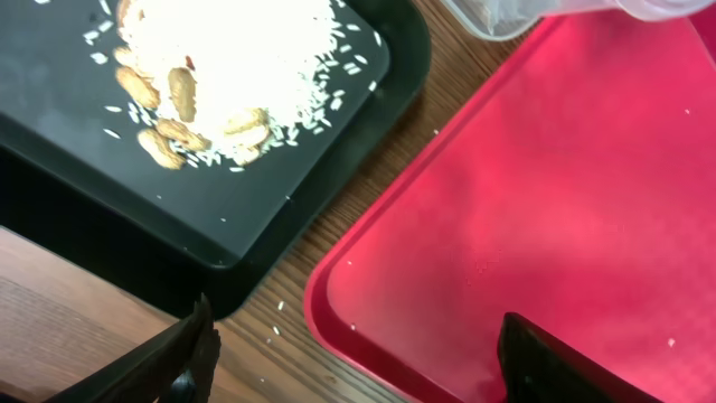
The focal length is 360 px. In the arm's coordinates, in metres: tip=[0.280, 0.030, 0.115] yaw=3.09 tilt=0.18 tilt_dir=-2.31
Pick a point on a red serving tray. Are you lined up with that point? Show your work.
Red serving tray: pixel (543, 219)
Going straight down, the gripper lands at: (333, 192)
Error right in the picture ≈ 0.136 m
Error up in the picture ≈ -0.021 m
Picture right, in the arm's axes = (cos(yaw), sin(yaw)) = (cos(3.09), sin(3.09)) = (-0.999, 0.052)
Picture up, in the arm's axes = (-sin(yaw), cos(yaw)) = (-0.052, -0.999)
Move = error right × picture right + error up × picture up = 0.136 × (-0.999, 0.052) + (-0.021) × (-0.052, -0.999) = (-0.135, 0.028) m
New position = tip + move = (0.280, 0.030) + (-0.135, 0.028) = (0.145, 0.058) m
Distance to move = √((-0.135)² + 0.028²) = 0.138 m
Lined up (within 0.02 m)? 0.138 ≥ 0.02, so no
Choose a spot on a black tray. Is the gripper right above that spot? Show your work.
Black tray: pixel (78, 213)
Going straight down, the gripper lands at: (333, 192)
Error right in the picture ≈ -0.134 m
Error up in the picture ≈ -0.004 m
Picture right, in the arm's axes = (cos(yaw), sin(yaw)) = (cos(3.09), sin(3.09)) = (-0.999, 0.052)
Picture up, in the arm's axes = (-sin(yaw), cos(yaw)) = (-0.052, -0.999)
Move = error right × picture right + error up × picture up = -0.134 × (-0.999, 0.052) + (-0.004) × (-0.052, -0.999) = (0.134, -0.003) m
New position = tip + move = (0.280, 0.030) + (0.134, -0.003) = (0.414, 0.027) m
Distance to move = √(0.134² + (-0.003)²) = 0.134 m
Lined up (within 0.02 m)? 0.134 ≥ 0.02, so no
